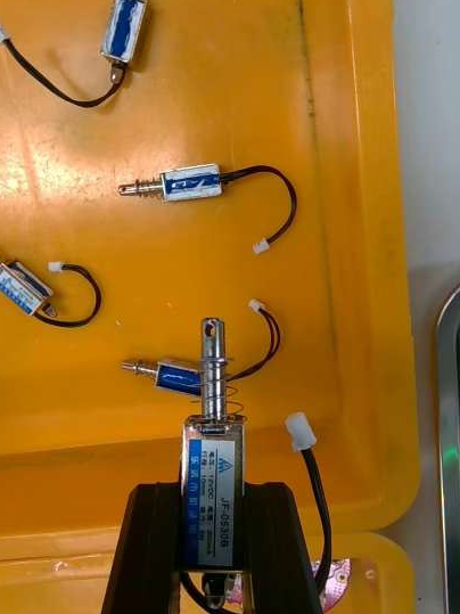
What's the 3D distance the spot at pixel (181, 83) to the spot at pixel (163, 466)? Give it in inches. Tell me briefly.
Close to 8.2 inches.
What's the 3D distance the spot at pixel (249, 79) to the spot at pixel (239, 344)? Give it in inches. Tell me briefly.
Close to 5.6 inches.
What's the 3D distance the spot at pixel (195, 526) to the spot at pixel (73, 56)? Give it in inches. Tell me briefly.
Close to 8.9 inches.
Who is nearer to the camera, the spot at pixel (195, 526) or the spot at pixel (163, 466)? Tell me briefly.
Closer: the spot at pixel (195, 526)
